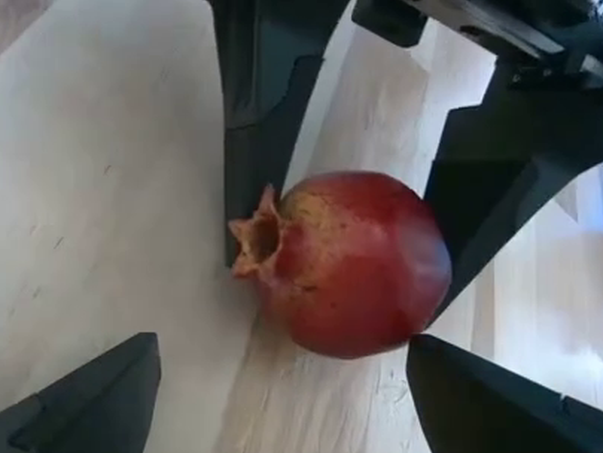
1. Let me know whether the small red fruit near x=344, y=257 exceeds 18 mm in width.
Yes.
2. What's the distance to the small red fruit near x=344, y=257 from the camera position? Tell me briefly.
The camera is separated from the small red fruit near x=344, y=257 by 4.2 in.
